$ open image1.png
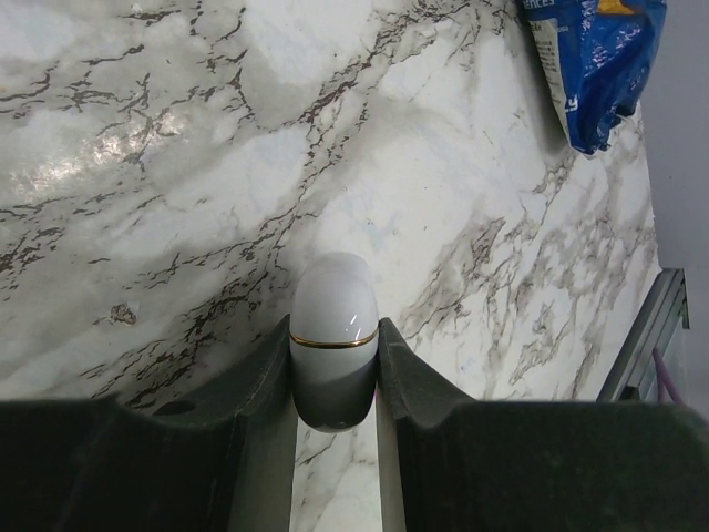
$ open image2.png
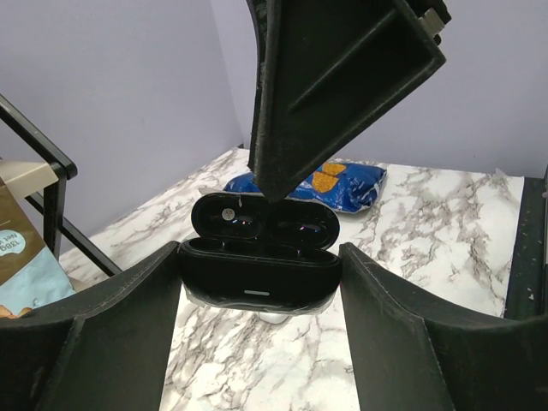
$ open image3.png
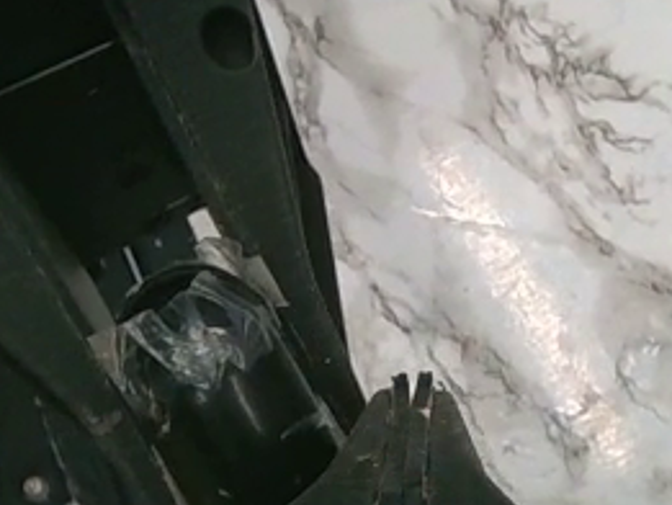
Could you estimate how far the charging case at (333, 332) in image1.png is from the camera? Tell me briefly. About 11.0 cm.
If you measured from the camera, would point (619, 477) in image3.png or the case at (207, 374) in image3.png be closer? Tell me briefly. The case at (207, 374) in image3.png, I think.
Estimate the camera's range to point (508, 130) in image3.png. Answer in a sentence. It's about 49.6 cm away.
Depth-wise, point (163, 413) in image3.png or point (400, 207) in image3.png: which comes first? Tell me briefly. Point (163, 413) in image3.png, it seems.
